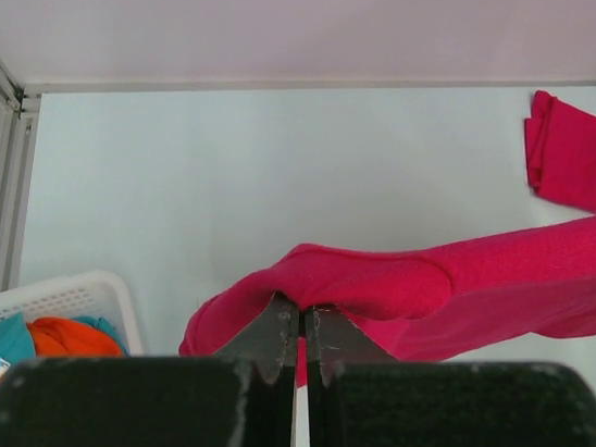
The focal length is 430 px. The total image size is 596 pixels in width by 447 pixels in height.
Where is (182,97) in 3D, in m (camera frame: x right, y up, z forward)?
(-0.202, 0.220, 0.749)

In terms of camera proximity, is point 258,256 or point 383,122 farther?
point 383,122

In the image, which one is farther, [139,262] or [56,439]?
[139,262]

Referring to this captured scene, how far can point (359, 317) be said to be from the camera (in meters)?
0.118

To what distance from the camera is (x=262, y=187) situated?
69.5 centimetres

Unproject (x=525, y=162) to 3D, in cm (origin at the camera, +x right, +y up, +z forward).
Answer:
(42.5, 11.4, 77.9)

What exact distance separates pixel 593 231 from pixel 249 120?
672 mm

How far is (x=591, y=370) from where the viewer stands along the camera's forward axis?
0.633 m

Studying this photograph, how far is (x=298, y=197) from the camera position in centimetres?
69.6

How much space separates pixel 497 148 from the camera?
78.4 centimetres

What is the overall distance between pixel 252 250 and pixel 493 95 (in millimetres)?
576

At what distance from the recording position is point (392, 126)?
776 millimetres

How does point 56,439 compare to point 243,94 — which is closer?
point 56,439

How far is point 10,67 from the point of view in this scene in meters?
0.694

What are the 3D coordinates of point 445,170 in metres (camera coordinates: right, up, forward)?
(0.263, 0.095, 0.750)

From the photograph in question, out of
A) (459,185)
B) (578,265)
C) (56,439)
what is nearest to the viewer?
(56,439)

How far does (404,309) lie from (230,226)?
56.3 cm

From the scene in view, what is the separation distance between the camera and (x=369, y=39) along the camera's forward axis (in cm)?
72.6

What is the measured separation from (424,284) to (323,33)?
0.674m

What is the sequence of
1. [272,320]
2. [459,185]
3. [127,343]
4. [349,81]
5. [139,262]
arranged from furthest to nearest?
[349,81] > [459,185] > [139,262] > [127,343] > [272,320]

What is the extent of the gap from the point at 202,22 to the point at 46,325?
1.578 feet

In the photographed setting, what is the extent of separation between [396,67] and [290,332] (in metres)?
0.796

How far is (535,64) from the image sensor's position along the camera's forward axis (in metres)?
0.833
